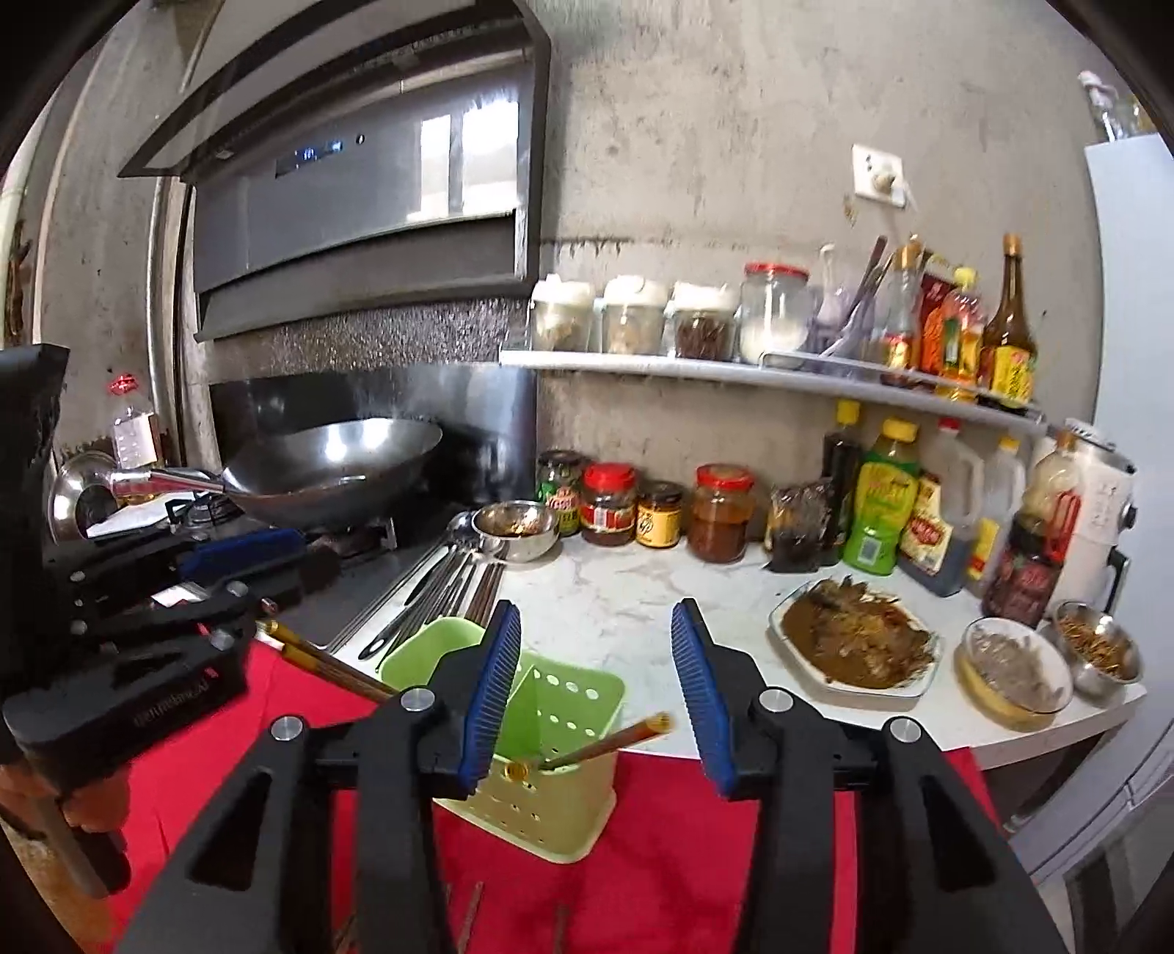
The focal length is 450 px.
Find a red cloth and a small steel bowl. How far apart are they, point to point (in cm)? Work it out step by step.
Red cloth: pixel (662, 882), depth ~ 22.8 cm
Small steel bowl: pixel (519, 531), depth ~ 64.2 cm
Offset in the image plane ~ 26.8 cm
Depth offset = 64.2 - 22.8 = 41.4 cm
Straight-line distance = sqrt(offset in the image plane**2 + depth offset**2) = sqrt(26.8**2 + 41.4**2) = 49.3 cm
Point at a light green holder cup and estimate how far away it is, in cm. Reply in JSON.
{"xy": [560, 707], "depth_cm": 29.0}
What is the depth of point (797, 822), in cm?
5.0
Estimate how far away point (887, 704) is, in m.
0.36
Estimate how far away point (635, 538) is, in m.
0.71
